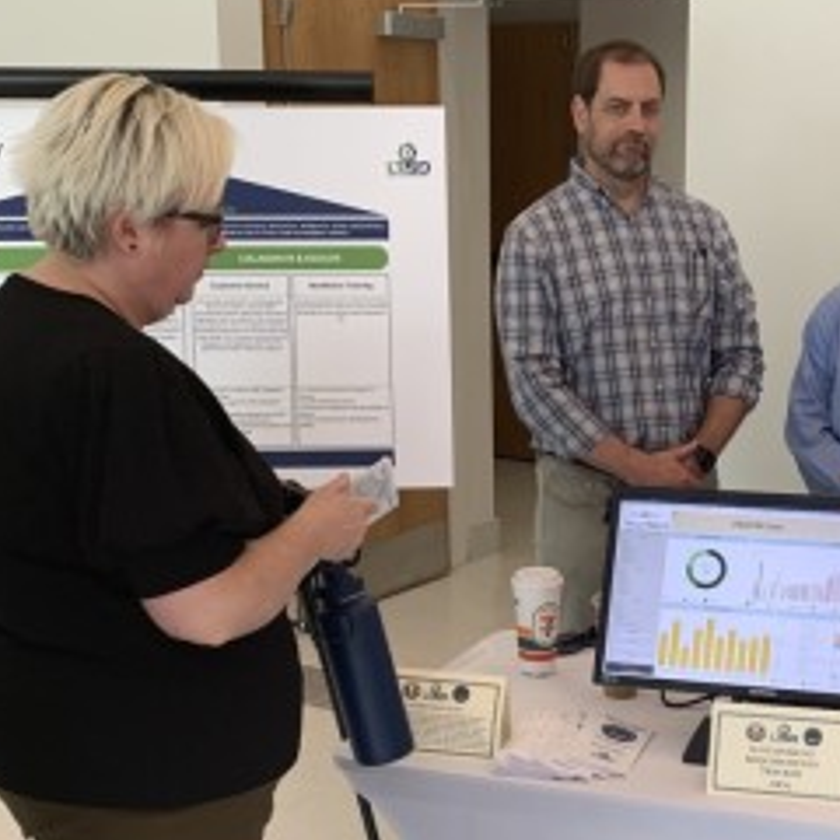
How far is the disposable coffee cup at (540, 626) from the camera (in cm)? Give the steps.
Edges: (537, 565), (537, 673)
True size ≈ 16.1 cm
Apparent size = 673 - 565 = 108 px
Focal length ≈ 1630 px
Distance from the camera = focal length × true size / apparent size = 1630 × 16.1 / 108 = 243.0 cm
